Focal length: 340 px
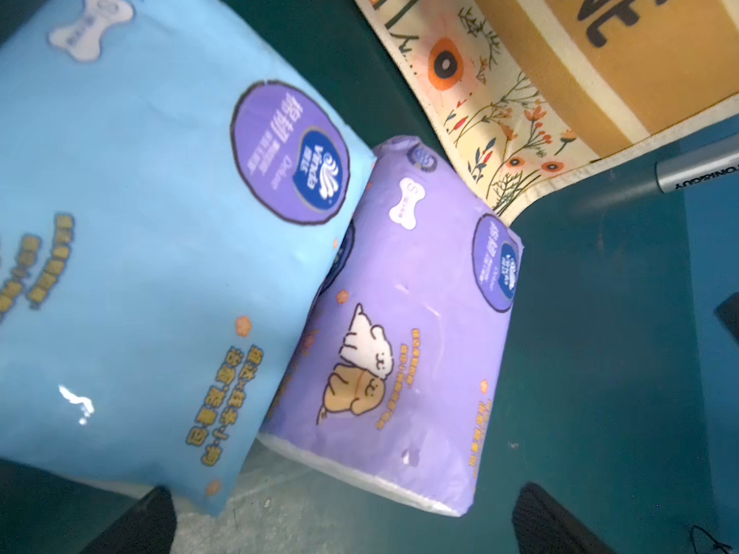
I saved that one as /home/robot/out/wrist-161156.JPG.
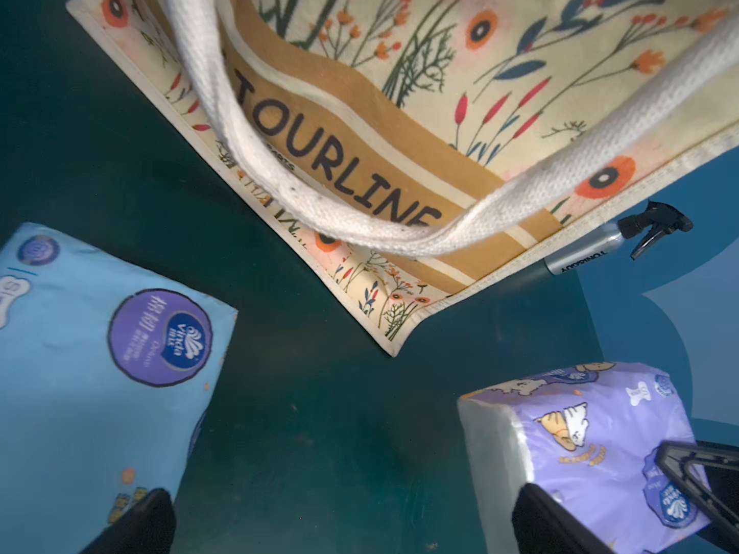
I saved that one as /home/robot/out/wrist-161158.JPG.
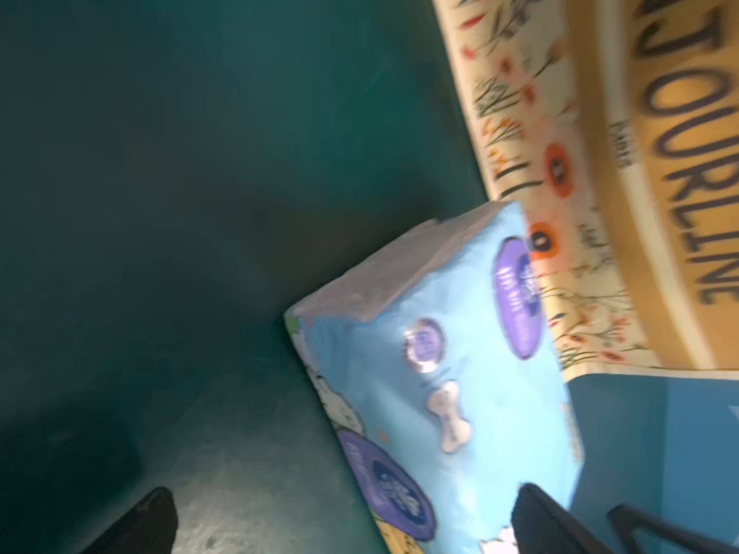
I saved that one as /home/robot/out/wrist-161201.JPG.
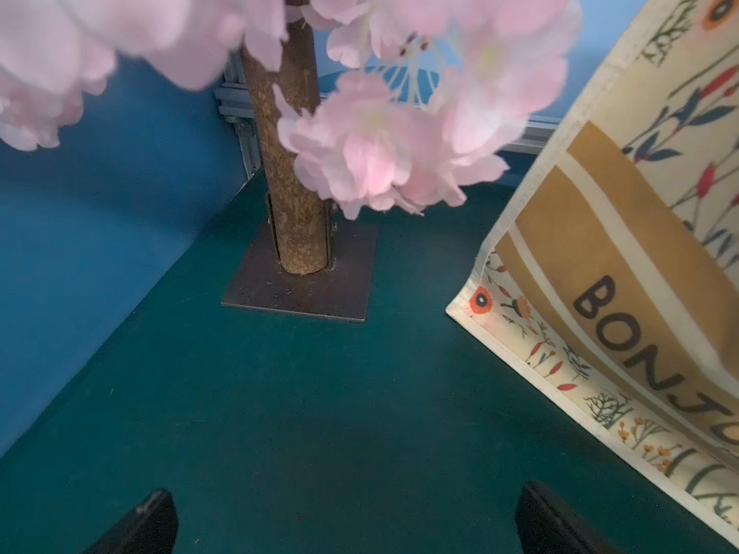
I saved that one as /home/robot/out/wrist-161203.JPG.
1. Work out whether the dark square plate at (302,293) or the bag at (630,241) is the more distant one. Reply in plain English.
The dark square plate is deeper.
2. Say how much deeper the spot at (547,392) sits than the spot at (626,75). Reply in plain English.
The spot at (547,392) sits 10.1 centimetres further back.
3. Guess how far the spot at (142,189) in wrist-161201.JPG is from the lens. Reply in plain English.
About 10.0 centimetres from the camera.
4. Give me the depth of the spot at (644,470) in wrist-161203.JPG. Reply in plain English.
The spot at (644,470) in wrist-161203.JPG sits about 24.0 centimetres away.
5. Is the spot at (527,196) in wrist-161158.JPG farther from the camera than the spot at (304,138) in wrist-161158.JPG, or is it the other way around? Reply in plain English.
That would be the spot at (304,138) in wrist-161158.JPG.
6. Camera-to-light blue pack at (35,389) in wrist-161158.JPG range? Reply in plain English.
11.7 centimetres, roughly.
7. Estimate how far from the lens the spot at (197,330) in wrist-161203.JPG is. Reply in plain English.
29.2 centimetres or so.
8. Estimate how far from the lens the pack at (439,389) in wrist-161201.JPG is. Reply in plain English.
About 9.8 centimetres from the camera.
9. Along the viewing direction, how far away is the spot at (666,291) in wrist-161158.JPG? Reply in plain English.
Roughly 61.4 centimetres from the viewpoint.
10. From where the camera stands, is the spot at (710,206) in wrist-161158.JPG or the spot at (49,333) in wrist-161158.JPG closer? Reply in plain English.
The spot at (49,333) in wrist-161158.JPG, I think.
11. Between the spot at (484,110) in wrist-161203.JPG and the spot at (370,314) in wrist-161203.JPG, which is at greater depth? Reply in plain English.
The spot at (370,314) in wrist-161203.JPG, by depth.
